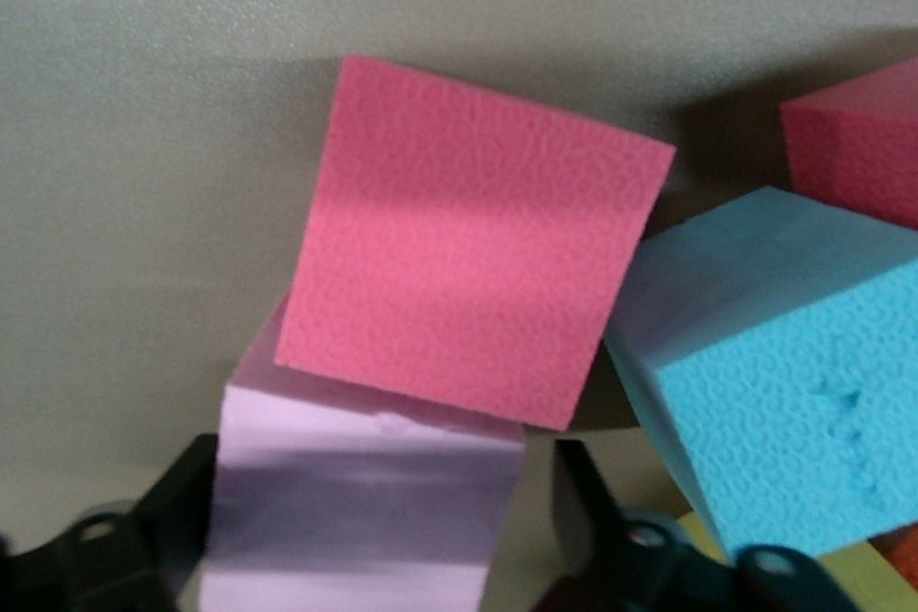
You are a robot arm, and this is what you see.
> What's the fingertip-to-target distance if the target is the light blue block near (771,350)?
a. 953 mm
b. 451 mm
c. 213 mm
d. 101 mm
d
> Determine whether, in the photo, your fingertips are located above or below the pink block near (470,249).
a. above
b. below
b
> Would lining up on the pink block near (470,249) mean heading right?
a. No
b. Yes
b
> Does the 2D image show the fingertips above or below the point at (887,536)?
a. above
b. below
a
